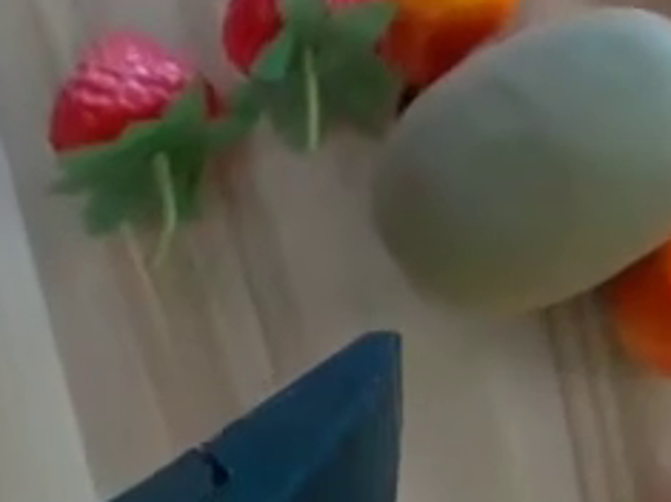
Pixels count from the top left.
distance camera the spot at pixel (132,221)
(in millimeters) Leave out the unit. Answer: 204
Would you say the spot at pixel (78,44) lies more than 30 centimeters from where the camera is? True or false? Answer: False.
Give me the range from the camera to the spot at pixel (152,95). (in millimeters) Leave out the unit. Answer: 184
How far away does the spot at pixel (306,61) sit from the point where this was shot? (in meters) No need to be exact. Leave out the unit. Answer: 0.18
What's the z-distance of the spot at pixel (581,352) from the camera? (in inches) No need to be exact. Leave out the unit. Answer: 8
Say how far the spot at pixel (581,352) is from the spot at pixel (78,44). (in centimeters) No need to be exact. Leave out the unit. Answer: 13
